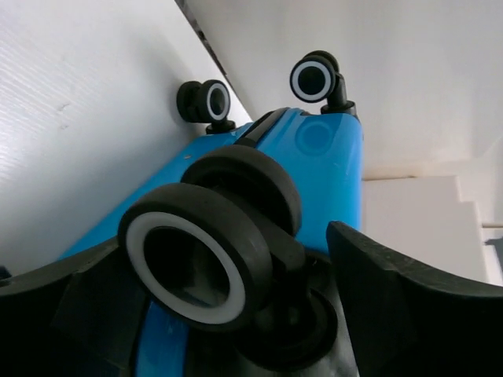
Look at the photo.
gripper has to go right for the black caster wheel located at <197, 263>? no
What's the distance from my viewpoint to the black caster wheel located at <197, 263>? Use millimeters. 97
